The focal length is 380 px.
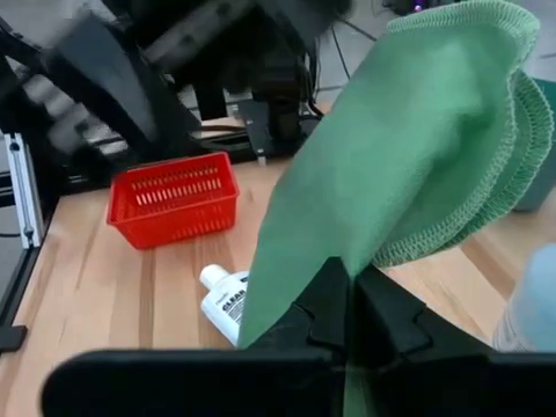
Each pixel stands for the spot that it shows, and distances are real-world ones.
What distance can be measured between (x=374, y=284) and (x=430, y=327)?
22 millimetres

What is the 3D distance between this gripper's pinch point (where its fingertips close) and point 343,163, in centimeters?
3.9

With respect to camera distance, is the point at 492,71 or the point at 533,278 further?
the point at 533,278

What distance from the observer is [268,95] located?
582 mm

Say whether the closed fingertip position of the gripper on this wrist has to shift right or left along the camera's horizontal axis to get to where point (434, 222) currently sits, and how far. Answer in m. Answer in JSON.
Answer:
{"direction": "right", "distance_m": 0.025}

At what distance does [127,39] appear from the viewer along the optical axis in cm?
15.9

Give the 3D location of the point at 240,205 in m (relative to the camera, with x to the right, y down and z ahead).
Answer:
(-0.052, -0.004, 0.541)

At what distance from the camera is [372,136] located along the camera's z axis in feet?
0.402

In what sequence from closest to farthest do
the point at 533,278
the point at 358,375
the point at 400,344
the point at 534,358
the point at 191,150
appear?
the point at 534,358
the point at 400,344
the point at 358,375
the point at 533,278
the point at 191,150

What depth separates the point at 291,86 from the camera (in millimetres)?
561

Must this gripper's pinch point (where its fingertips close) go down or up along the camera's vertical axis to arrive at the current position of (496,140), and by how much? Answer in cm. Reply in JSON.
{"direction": "up", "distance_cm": 3.9}

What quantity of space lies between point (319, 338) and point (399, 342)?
0.013 metres

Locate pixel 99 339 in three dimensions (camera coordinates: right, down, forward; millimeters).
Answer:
(-177, 131, 389)

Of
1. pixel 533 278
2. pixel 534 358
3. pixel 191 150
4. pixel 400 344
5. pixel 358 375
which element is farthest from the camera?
pixel 191 150

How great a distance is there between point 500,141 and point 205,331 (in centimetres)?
34.3

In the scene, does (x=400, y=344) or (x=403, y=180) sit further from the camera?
(x=403, y=180)

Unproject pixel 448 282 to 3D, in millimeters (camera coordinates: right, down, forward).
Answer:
(188, 81, 398)

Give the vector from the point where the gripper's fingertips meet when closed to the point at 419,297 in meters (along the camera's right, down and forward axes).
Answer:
(0.130, 0.075, 0.279)

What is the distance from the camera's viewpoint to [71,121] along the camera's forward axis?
0.179m

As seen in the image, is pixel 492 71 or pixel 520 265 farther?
pixel 520 265

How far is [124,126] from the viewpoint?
16.2cm

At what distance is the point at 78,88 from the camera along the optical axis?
0.501 ft

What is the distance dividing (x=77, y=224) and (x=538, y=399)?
589 mm

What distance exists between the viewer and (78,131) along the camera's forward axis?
0.179 m

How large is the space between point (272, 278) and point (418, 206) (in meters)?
0.056

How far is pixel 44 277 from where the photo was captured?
0.465 meters

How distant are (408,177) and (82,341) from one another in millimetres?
393
